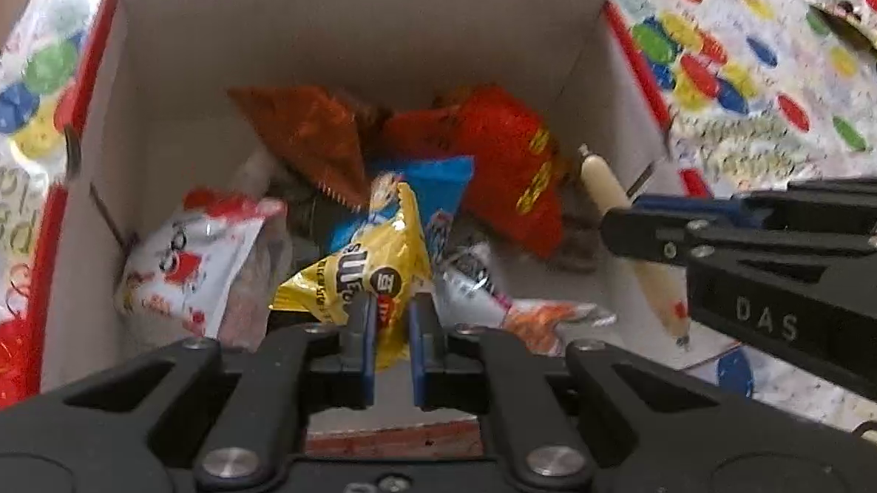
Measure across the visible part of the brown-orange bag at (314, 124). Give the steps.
Real size ≈ 4.3 cm
Opposite edges: (284, 166), (337, 94)
Apparent size = √((337 − 284)² + (166 − 94)²) = 89 px
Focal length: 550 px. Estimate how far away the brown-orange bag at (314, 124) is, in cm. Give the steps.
Distance from the camera = focal length × real size / apparent size = 550 × 4.3 / 89 = 26.6 cm
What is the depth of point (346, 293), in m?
0.15
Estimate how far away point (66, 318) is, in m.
0.17
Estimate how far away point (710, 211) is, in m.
0.16
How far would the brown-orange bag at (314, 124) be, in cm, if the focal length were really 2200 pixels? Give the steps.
Distance from the camera = focal length × real size / apparent size = 2200 × 4.3 / 89 = 106.3 cm
